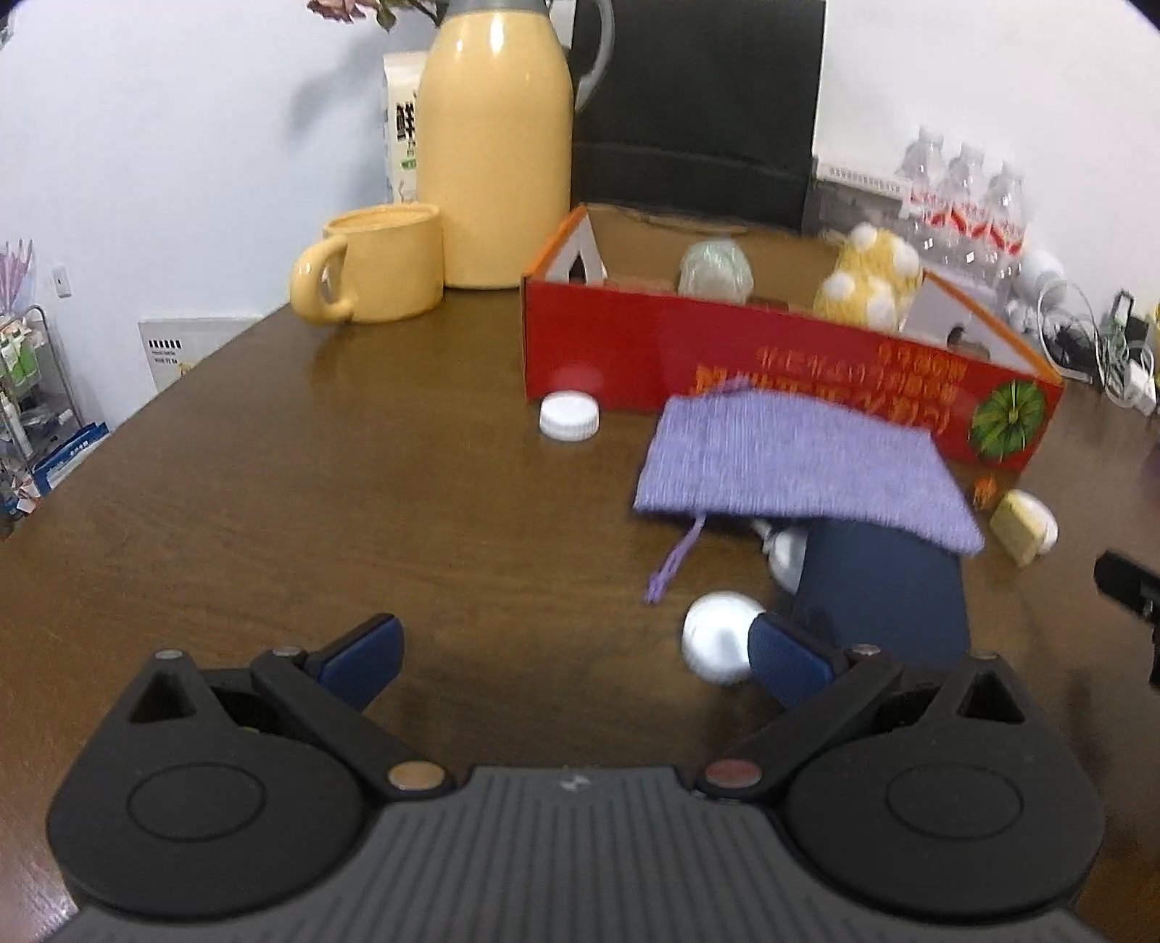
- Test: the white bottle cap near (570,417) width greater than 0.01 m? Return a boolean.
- true
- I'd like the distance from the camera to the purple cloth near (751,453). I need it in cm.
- About 21.0 cm.
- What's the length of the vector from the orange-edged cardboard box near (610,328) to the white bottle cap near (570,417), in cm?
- About 4.7 cm, straight-line.
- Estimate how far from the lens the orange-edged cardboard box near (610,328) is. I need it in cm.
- About 25.2 cm.
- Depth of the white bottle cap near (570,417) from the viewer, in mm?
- Looks like 262 mm.
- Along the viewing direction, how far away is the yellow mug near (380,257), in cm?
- Approximately 34.8 cm.
